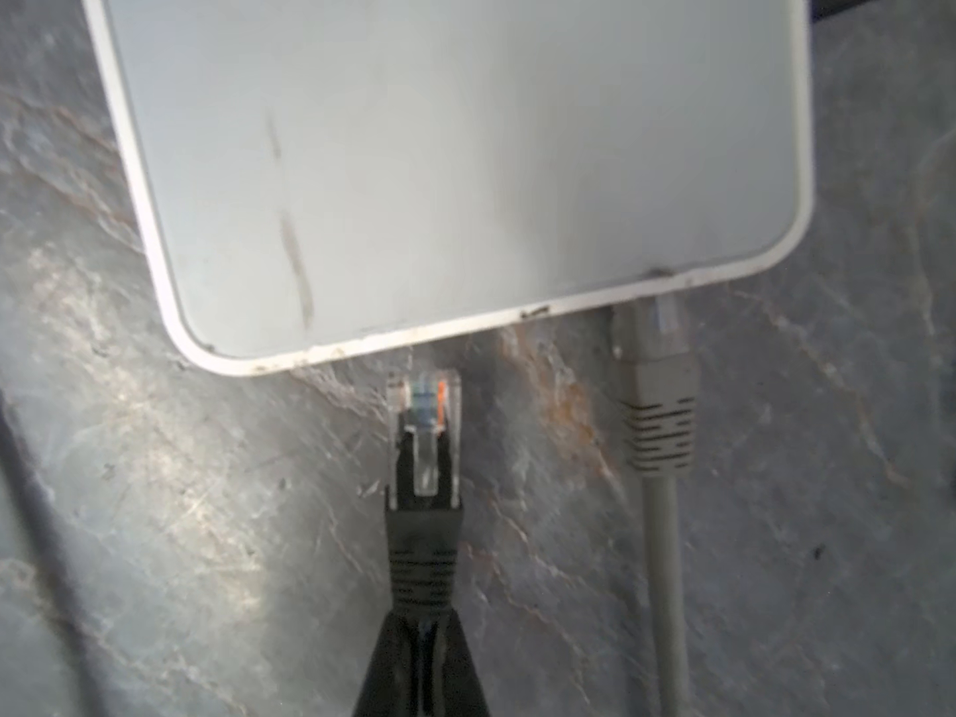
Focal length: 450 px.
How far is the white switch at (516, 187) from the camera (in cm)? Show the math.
Physical size ~ 10.6 cm
Edges: (128, 187), (814, 187)
Apparent size = 814 - 128 = 686 px
Depth = focal length * physical size / apparent size = 450 * 10.6 / 686 = 7.0 cm
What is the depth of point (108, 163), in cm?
8.3
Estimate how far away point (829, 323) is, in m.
0.099
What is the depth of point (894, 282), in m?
0.099
